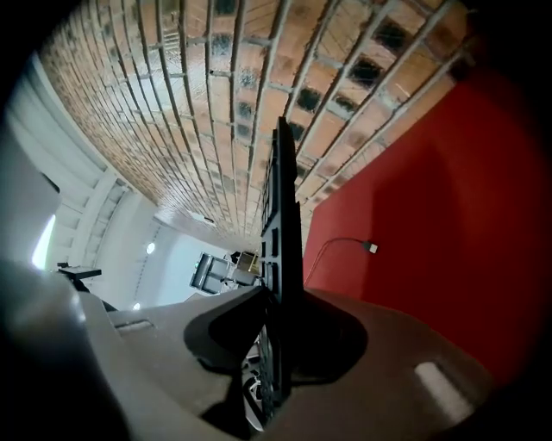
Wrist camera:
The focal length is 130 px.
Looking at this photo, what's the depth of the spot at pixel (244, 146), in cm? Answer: approx. 33.0 centimetres
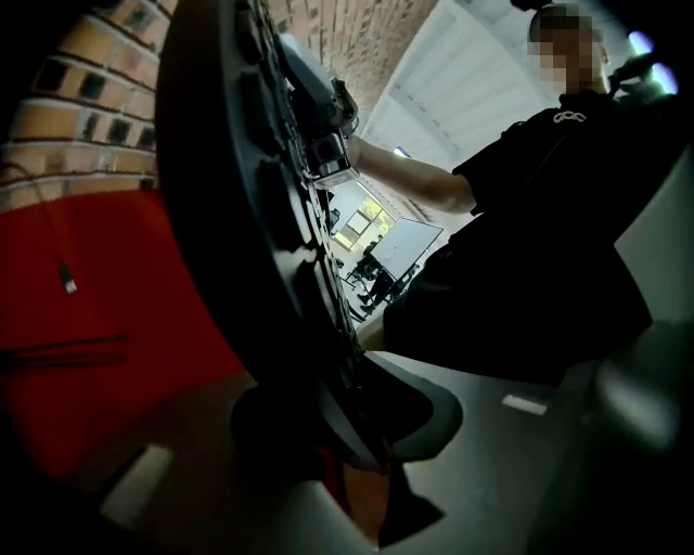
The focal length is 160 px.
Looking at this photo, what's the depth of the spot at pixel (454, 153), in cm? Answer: approx. 199.7 centimetres
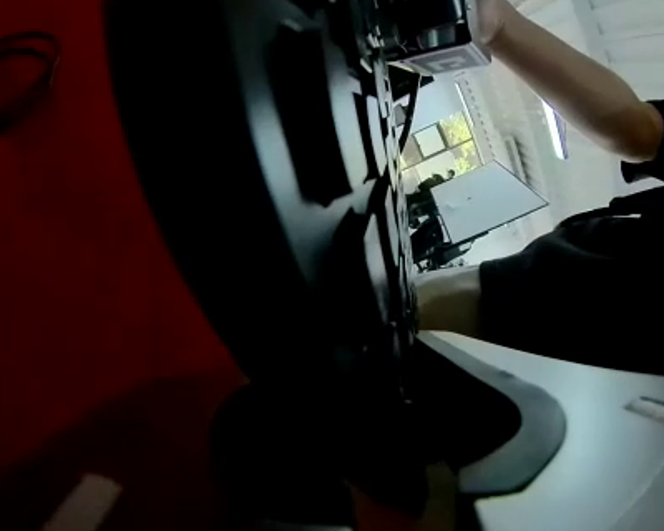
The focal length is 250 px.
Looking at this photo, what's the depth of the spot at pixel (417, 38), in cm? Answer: approx. 11.4 centimetres
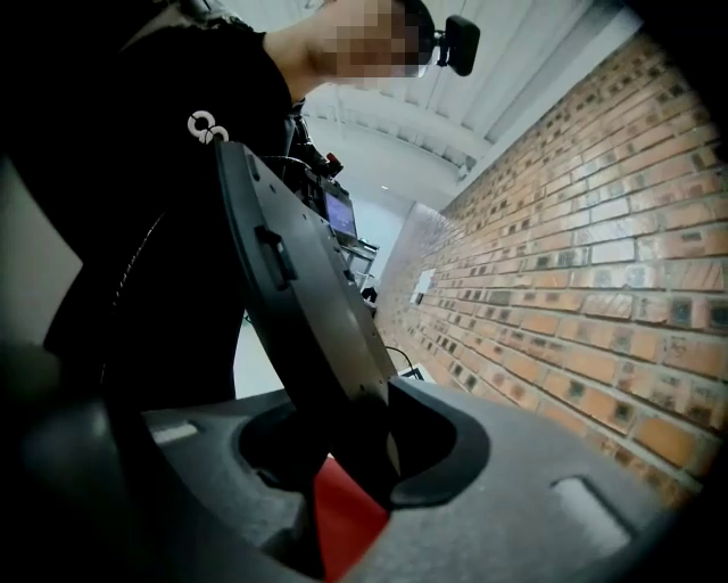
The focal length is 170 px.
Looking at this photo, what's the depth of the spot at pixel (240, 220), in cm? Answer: approx. 5.2 centimetres
